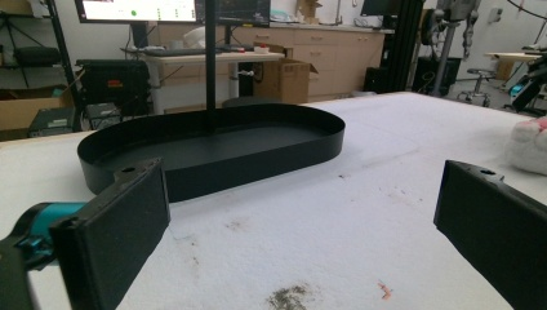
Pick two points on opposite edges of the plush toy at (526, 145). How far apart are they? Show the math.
Physical size ≈ 5.3 cm
Opposite edges: (526, 122), (526, 169)
Size in pixels = 169 − 122 = 47 px
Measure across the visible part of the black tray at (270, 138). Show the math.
Physical size ≈ 25.4 cm
Opposite edges: (83, 167), (342, 139)
Size in pixels = √((342 − 83)² + (167 − 139)²) = 261 px
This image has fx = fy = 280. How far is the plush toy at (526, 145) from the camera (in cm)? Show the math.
Depth = focal length × physical size / size in pixels = 280 × 5.3 / 47 = 31.6 cm
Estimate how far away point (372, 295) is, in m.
0.157
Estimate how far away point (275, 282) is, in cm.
16.4
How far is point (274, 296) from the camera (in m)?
0.155
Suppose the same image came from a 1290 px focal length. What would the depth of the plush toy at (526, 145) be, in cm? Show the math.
Depth = focal length × physical size / size in pixels = 1290 × 5.3 / 47 = 145.5 cm
